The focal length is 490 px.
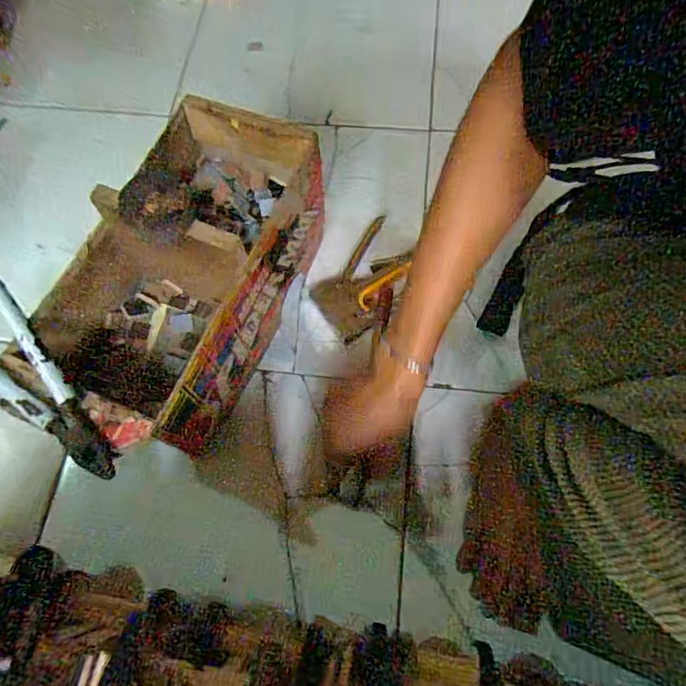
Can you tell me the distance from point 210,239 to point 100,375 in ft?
0.72

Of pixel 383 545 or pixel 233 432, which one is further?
pixel 233 432

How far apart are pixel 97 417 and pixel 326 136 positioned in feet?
1.63

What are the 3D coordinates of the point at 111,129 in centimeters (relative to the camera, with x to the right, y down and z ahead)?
(-35.9, -33.0, 75.6)

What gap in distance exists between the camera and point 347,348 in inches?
23.05

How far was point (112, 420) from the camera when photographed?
389 millimetres

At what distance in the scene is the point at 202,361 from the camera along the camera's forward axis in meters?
0.43

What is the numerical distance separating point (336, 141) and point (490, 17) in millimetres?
462

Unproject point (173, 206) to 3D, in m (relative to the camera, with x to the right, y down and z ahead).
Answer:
(-0.147, -0.118, 0.422)

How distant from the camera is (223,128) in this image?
0.52m

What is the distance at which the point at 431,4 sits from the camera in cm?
88.3

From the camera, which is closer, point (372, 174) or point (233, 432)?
point (233, 432)

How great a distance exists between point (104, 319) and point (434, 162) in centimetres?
40.7

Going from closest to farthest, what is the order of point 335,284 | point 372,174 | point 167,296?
point 167,296 → point 335,284 → point 372,174

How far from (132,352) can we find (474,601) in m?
0.44

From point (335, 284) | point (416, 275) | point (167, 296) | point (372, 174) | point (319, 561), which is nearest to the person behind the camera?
point (416, 275)

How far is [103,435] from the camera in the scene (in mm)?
384

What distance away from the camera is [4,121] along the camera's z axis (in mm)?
712

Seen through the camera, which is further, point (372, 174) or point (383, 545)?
point (372, 174)

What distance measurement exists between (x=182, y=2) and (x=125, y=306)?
0.60 metres

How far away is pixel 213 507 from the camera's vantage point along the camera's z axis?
1.695 feet

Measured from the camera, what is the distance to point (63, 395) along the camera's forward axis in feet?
1.25

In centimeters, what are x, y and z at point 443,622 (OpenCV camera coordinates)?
(9.3, 25.9, 44.3)
